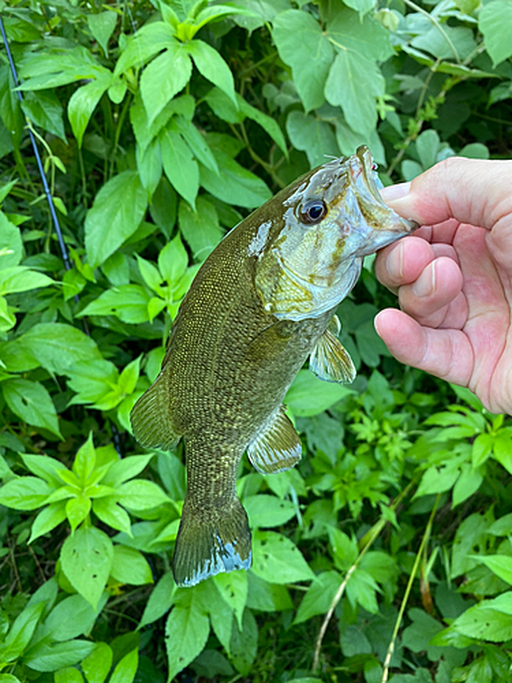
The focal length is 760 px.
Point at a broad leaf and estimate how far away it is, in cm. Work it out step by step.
Location: (305, 56)
Opposite edges: (291, 10), (320, 105)
Apparent size = sqrt((320 - 291)^2 + (105 - 10)^2) = 99 px
Physical size ≈ 5.8 cm
Distance = focal length * physical size / apparent size = 760 * 5.8 / 99 = 44.5 cm
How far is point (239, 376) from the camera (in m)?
0.28
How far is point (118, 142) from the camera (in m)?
0.50
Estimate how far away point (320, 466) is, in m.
0.56
